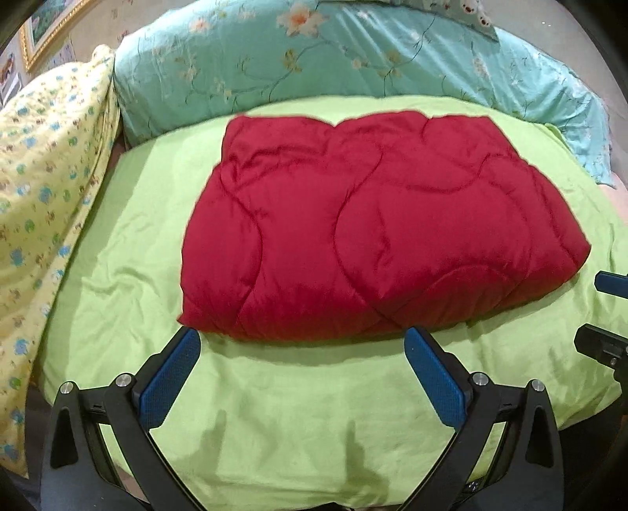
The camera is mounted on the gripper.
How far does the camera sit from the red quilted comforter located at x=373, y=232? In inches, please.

~7 in

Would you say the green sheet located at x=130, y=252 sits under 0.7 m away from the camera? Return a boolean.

true

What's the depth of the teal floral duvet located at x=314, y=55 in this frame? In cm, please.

~43 cm

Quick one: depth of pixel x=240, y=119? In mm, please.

~302 mm

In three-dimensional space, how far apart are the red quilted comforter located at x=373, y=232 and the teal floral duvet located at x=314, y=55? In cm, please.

~52 cm

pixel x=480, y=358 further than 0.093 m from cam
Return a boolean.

true

